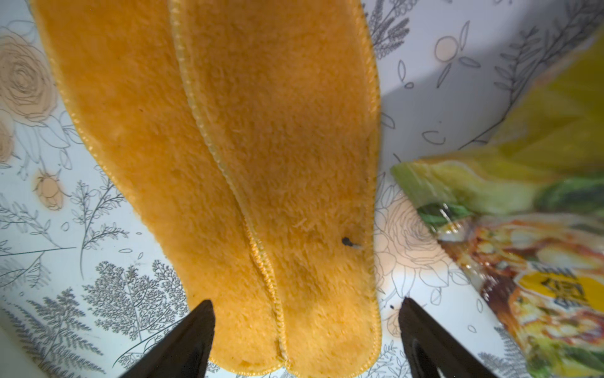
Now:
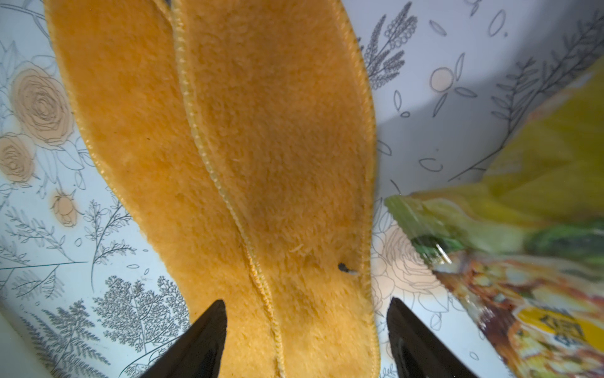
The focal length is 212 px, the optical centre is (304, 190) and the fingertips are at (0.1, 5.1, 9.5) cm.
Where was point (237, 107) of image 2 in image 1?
[237, 74]
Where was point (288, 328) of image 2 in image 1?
[291, 305]
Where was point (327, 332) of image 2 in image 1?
[329, 310]
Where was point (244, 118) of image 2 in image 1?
[245, 86]
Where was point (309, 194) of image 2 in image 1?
[312, 166]
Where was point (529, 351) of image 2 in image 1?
[528, 317]
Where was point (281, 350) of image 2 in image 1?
[283, 330]
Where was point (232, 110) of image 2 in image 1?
[232, 77]
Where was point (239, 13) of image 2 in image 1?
out of view
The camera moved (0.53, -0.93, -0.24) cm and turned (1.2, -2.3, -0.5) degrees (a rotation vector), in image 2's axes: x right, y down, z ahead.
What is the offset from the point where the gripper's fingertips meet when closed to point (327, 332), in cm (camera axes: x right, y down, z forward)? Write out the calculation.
In image 1: (329, 310)
Lens distortion: small
Corrected for the turn = (329, 310) rotated by (-1.2, 2.3, 0.5) degrees = (337, 317)
Parallax in y = 317 - 332 = -15 px
Pixels from centre = 317 - 190 = 127 px
Depth = (focal length * move down - pixels from centre * move ahead) / parallax = (212 * (-0.93) - 127 * (-0.24)) / (-15) = (-197.16 - (-30.48)) / (-15) = -166.68 / (-15) = 11.1 cm
Right of the camera ≈ 1.2 cm
Down from the camera ≈ 6.9 cm
From the fingertips = (right, down, depth) - fingertips = (1.2, 6.9, 11.1) - (0.1, 5.1, 9.5) = (1.1, 1.8, 1.6) cm
Would the fingertips close on that exact spot? no
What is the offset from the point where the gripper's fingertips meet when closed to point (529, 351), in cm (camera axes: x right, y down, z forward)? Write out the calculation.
In image 1: (528, 317)
Lens distortion: small
Corrected for the turn = (528, 317) rotated by (-1.2, 2.3, 0.5) degrees = (549, 331)
Parallax in x = 549 - 529 = 20 px
Pixels from centre = 549 - 304 = 245 px
Depth = (focal length * move right - pixels from centre * move ahead) / parallax = (212 * 0.53 - 245 * (-0.24)) / 20 = (112.36 - (-58.8)) / 20 = 171.16 / 20 = 8.6 cm
Right of the camera ≈ 9.3 cm
Down from the camera ≈ 6.1 cm
From the fingertips = (right, down, depth) - fingertips = (9.3, 6.1, 8.6) - (0.1, 5.1, 9.5) = (9.2, 1.0, -0.9) cm
Would the fingertips close on that exact spot? no
